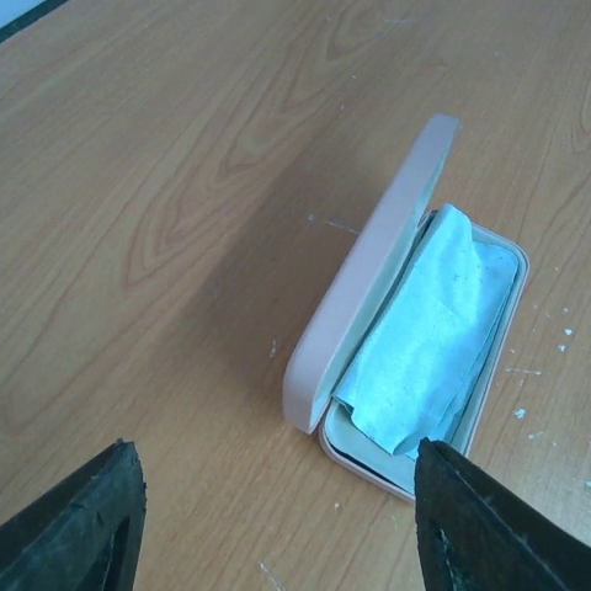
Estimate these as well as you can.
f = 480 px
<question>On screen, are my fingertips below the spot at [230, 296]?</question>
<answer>yes</answer>
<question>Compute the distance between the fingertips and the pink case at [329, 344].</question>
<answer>8.3 centimeters</answer>
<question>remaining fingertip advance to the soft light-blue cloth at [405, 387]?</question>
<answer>13.6 centimeters</answer>
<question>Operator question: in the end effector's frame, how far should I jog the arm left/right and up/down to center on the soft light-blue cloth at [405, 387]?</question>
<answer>6.7 centimeters to the right, then 7.6 centimeters down</answer>
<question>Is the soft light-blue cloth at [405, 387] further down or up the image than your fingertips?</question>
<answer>up</answer>
